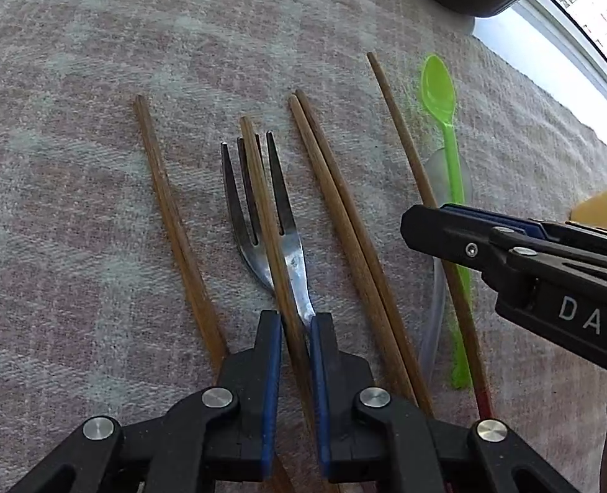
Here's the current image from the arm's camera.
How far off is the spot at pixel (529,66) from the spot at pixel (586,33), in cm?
35 centimeters
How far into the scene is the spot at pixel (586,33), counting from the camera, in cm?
46 centimeters
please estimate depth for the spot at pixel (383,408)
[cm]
8 centimeters
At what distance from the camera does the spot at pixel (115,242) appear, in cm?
12 centimeters
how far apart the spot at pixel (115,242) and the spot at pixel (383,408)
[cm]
10 centimeters
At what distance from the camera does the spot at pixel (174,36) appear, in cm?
14 centimeters
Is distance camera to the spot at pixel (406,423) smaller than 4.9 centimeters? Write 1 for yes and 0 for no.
0
